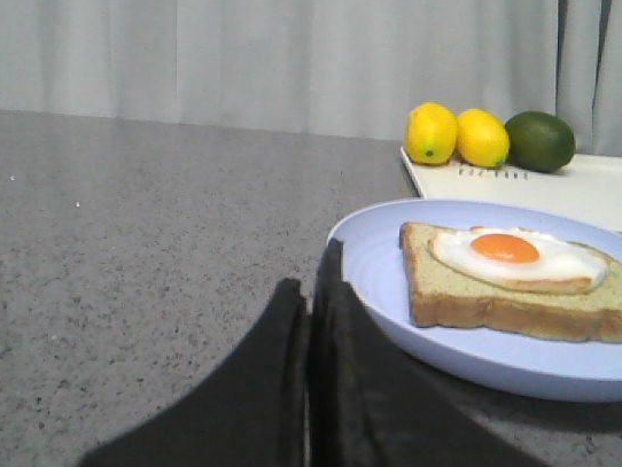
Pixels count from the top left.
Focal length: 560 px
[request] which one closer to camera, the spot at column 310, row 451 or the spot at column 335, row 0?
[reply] the spot at column 310, row 451
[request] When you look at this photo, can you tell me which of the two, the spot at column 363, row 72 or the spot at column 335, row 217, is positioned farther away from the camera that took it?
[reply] the spot at column 363, row 72
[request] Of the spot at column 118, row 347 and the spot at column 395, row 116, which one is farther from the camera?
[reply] the spot at column 395, row 116
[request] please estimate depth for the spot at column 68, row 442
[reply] 0.233 m
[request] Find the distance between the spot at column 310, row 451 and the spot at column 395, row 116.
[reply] 0.703 m
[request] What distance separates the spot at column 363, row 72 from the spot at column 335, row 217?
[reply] 0.334 m
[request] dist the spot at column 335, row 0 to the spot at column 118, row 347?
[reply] 0.565 m
